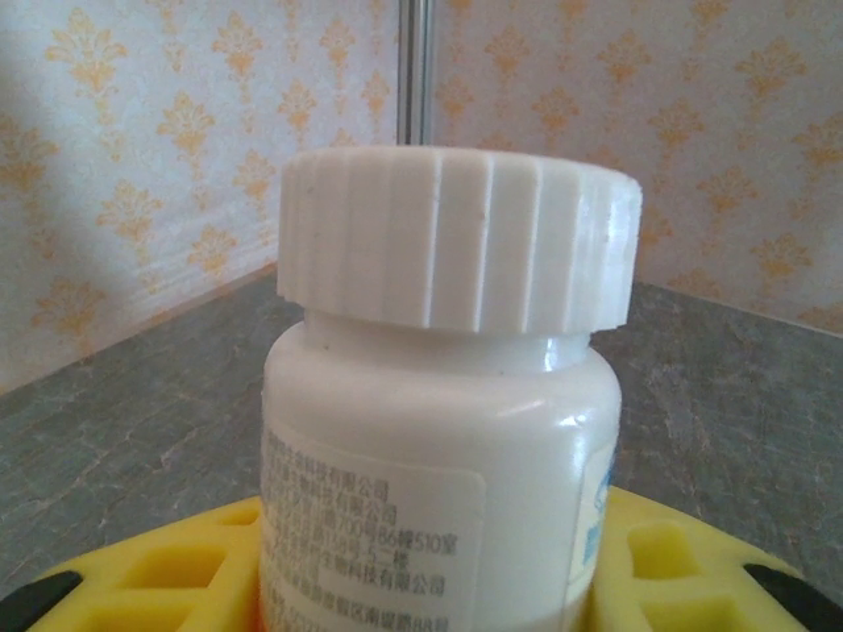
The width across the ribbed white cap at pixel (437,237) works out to 1.7cm.
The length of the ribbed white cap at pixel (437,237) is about 4.0cm.
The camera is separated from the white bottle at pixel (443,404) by 5.0cm.
